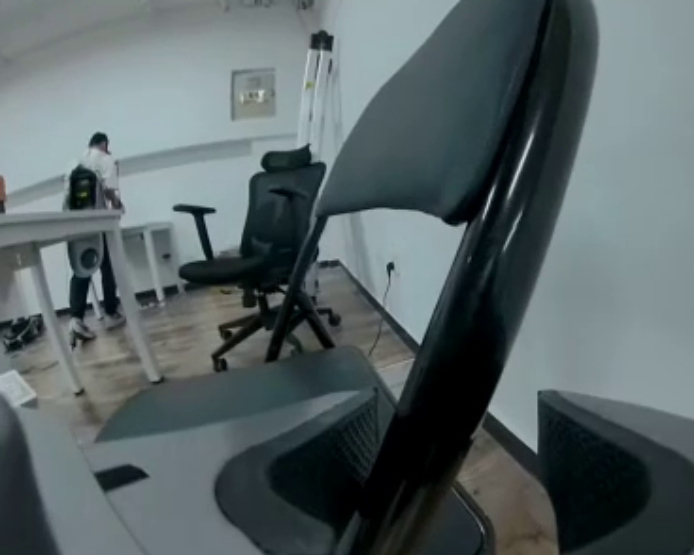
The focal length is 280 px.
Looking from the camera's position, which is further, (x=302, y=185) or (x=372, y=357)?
(x=302, y=185)

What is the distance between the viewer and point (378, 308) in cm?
173.2

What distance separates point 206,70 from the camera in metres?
2.658

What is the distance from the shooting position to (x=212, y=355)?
4.396ft

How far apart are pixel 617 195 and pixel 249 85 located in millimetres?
3430

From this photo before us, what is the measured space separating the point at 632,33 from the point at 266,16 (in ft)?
12.152

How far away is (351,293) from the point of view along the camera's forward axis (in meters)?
2.209

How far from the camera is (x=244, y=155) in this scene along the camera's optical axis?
298.1 cm

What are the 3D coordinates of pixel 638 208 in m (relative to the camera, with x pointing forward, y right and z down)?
(0.231, 0.364, -0.084)

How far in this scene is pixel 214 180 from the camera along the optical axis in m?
3.026

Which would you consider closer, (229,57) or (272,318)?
(272,318)

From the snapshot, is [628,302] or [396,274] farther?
[396,274]

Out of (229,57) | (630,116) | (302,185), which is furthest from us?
(229,57)

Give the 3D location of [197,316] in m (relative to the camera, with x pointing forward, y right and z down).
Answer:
(2.214, -1.139, 0.295)

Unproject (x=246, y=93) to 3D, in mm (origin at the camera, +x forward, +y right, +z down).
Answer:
(2763, -1171, -1854)

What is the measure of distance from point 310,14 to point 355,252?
278.8cm

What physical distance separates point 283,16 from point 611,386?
12.946 ft

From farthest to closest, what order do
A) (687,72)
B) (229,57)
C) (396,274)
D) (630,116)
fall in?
(229,57) > (396,274) > (630,116) > (687,72)

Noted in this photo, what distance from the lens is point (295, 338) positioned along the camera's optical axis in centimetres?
135.3

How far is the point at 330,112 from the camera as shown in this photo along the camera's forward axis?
2052 mm

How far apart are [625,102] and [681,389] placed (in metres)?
0.407

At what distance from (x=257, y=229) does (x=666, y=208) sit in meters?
1.795

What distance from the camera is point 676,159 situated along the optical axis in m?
0.164
